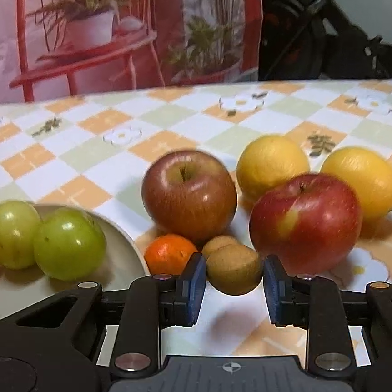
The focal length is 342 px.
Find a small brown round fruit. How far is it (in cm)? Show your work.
Location: (234, 268)
Endpoints: (234, 243), (234, 295)
Size in pixels = 295 − 243 = 52 px
Real size ≈ 2.4 cm
Depth = focal length × real size / size in pixels = 342 × 2.4 / 52 = 15.8 cm
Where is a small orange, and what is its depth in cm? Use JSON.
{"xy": [170, 254], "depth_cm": 19.2}
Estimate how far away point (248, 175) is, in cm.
24.0
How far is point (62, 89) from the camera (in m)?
0.790
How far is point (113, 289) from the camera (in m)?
0.198
